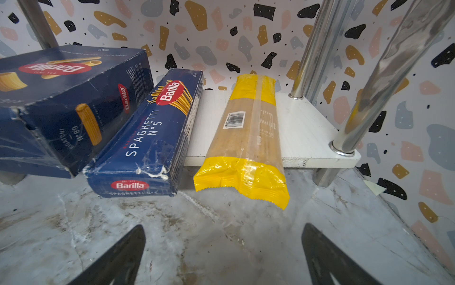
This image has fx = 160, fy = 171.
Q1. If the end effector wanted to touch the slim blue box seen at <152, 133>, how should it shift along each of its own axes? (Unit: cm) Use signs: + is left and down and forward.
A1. (+6.9, -2.6, +7.7)

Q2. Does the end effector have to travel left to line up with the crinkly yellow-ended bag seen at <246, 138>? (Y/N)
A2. N

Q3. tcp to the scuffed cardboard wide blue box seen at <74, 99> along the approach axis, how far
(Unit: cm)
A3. 8.7

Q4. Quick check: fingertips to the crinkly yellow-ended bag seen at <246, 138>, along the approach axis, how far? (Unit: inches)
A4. 3.7

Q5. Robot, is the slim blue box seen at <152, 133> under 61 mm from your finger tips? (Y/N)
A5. N

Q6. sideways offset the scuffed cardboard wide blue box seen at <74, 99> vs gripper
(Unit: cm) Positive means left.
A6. +14.2

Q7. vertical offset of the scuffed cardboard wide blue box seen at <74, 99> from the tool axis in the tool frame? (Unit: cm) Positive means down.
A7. -5.4

